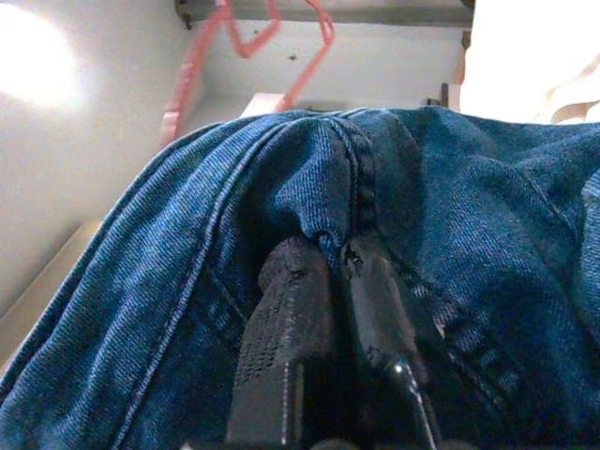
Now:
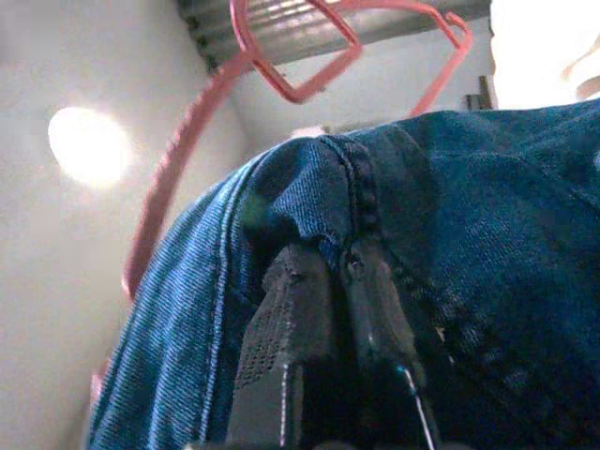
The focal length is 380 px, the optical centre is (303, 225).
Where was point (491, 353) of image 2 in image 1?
moved
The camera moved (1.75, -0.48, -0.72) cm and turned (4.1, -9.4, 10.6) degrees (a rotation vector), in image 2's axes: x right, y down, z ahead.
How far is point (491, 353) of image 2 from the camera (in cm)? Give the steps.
In image 1: it moved, so can't triangulate
Estimated depth ≈ 8.3 cm
